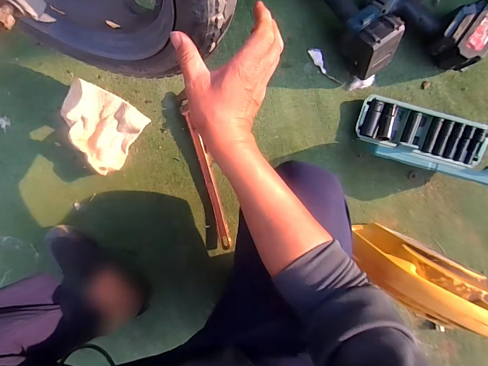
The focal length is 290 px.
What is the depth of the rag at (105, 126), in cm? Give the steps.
Opposite edges: (61, 105), (129, 147)
Physical size: about 17.5 cm
Apparent size = sqrt((129 - 61)^2 + (147 - 105)^2) = 80 px
Depth = focal length * physical size / apparent size = 290 * 17.5 / 80 = 63.4 cm
